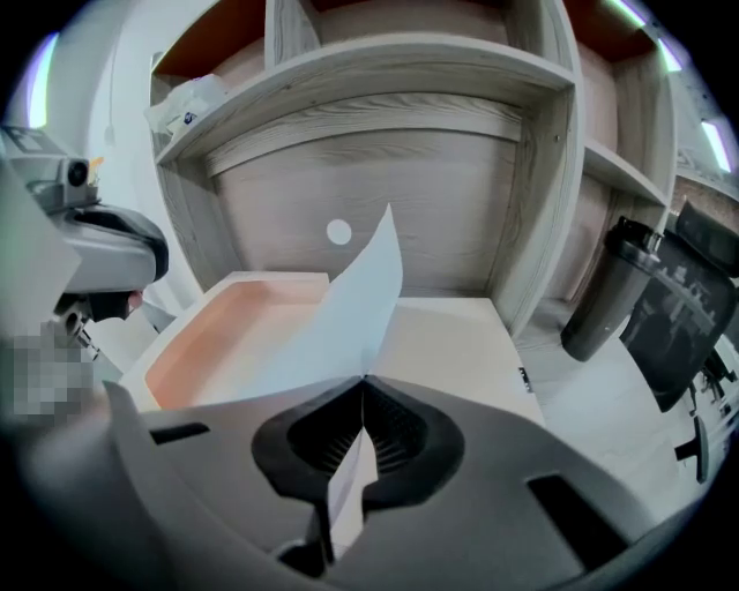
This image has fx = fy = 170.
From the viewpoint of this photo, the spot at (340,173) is 25.9 cm away.
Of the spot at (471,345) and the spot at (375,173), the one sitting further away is the spot at (375,173).
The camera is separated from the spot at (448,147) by 20.4 cm.
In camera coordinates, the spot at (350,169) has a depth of 25.2 cm.
